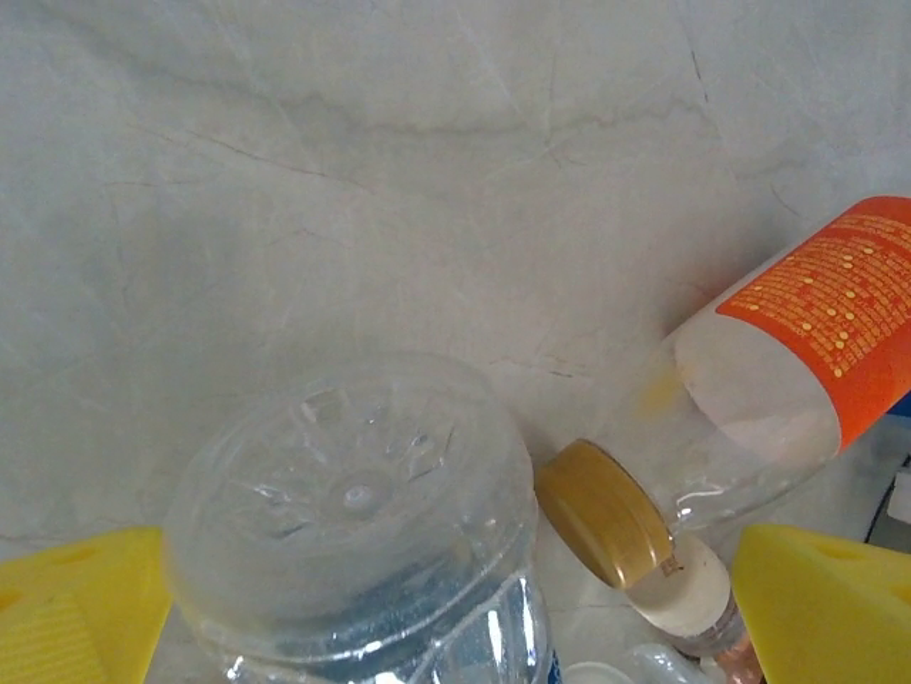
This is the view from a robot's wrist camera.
| required end effector move to reach the white cap at (x=681, y=597) | right by 2.9 in / down by 3.1 in / forward by 2.2 in |
